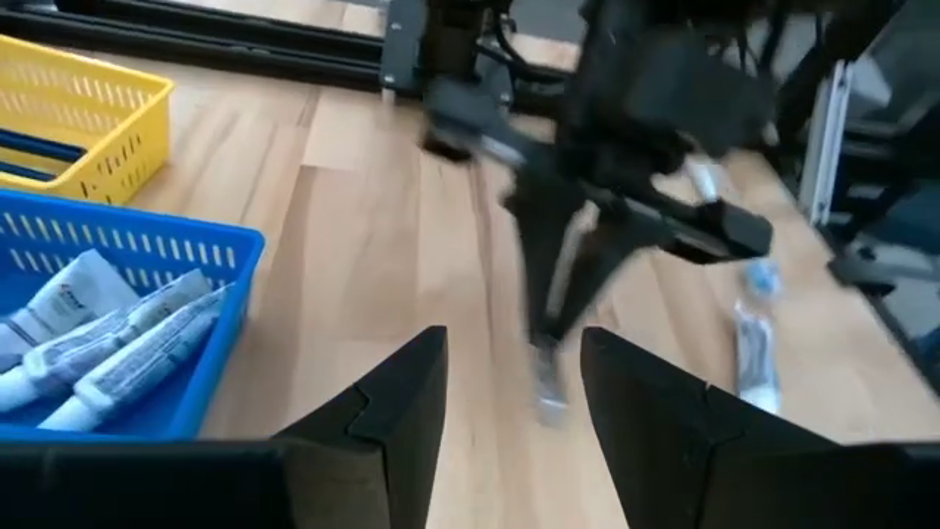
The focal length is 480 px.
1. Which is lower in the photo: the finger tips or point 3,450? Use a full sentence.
Point 3,450 is lower in the photo.
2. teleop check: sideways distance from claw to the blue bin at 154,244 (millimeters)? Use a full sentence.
Taken left-right from the claw, the blue bin at 154,244 is located 177 mm to the left.
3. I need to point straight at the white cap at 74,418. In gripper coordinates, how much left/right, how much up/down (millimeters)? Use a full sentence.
To line the gripper up with the white cap at 74,418 in its own frame, it should move 184 mm to the left and 75 mm down.
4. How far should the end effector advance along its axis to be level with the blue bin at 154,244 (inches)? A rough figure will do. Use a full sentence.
The axial distance from the jaws to the blue bin at 154,244 is 5 in.
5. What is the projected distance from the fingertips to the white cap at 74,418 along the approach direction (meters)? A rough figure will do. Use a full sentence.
The forward offset of the white cap at 74,418 from the gripper's fingertips along the tool axis is 0.07 m.
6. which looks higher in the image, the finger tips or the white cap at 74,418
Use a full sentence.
In the image, the finger tips appear higher than the white cap at 74,418.
